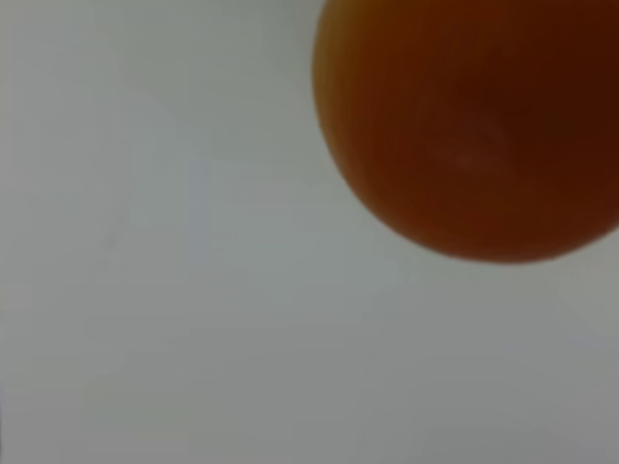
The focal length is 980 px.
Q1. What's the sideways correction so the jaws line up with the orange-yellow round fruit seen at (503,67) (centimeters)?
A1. right by 3

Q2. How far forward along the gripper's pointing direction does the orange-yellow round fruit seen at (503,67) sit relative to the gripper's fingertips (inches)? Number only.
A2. 2

